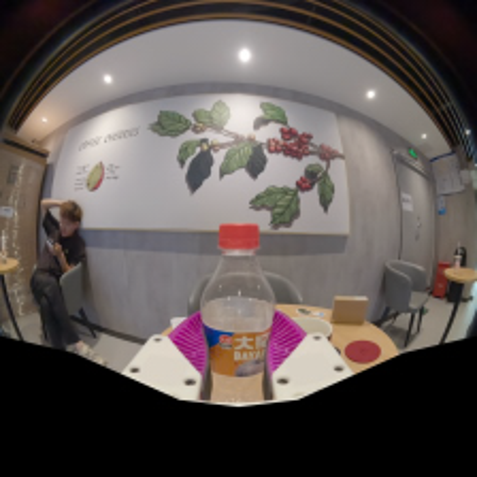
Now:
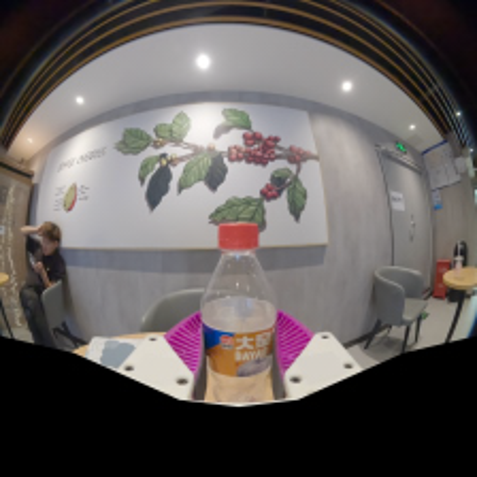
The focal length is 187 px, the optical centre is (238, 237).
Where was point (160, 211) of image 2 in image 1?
[201, 194]
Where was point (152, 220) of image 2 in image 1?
[192, 202]
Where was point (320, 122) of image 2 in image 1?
[345, 124]
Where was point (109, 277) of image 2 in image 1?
[139, 259]
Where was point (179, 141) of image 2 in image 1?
[220, 128]
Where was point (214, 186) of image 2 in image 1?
[254, 174]
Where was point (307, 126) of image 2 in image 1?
[335, 127]
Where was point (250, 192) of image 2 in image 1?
[287, 182]
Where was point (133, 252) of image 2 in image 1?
[169, 233]
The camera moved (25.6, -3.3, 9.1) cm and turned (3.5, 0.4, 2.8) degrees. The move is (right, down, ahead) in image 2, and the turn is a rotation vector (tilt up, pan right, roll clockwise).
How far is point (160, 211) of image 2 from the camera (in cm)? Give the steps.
Match in image 1: (201, 194)
Lens distortion: too large to triangulate
Depth by eye ≈ 120.3 cm
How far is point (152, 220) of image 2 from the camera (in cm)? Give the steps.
Match in image 1: (192, 202)
Lens distortion: too large to triangulate
Depth by eye ≈ 119.6 cm
